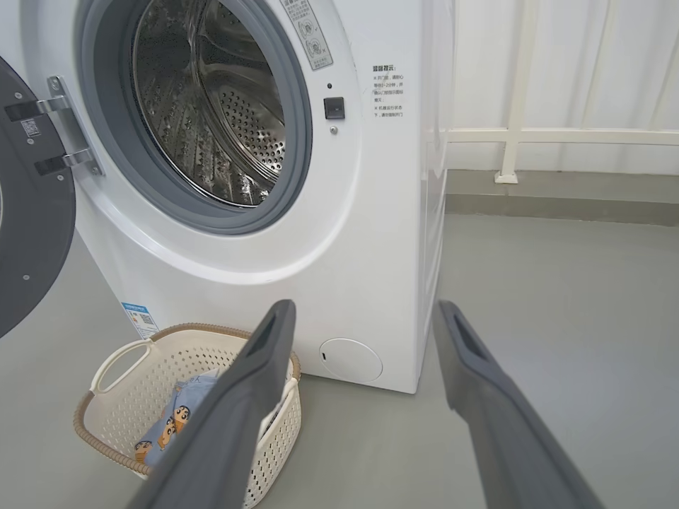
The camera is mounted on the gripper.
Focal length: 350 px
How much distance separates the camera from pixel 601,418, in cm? The camera is 47.9 cm from pixel 601,418.
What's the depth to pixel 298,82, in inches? That's 13.8 in.
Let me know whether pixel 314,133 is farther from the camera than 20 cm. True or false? True
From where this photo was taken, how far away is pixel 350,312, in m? Around 0.481 m.
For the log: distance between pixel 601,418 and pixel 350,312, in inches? approx 15.6 in
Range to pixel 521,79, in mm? It's about 896 mm away.
